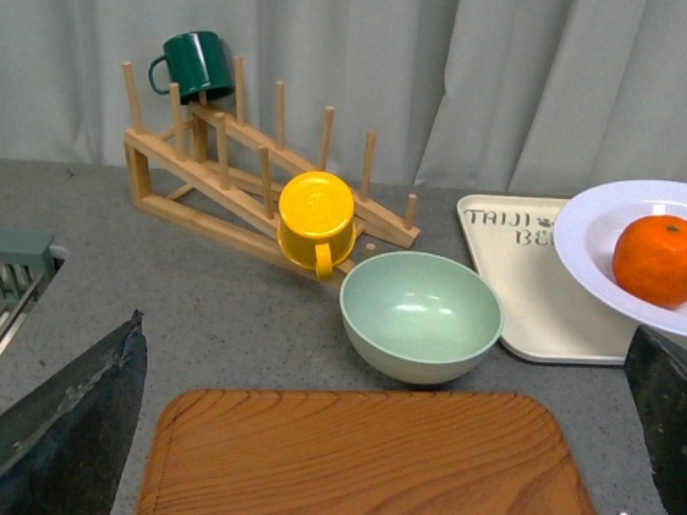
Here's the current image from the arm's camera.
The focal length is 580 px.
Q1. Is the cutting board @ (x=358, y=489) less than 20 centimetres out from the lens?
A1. nope

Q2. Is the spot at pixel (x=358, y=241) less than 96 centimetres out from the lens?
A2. yep

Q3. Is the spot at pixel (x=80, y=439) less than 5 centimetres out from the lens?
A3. nope

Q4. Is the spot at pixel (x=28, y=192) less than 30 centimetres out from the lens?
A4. nope

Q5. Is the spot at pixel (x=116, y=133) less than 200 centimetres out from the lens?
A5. yep

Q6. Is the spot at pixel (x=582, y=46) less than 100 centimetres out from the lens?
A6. yep

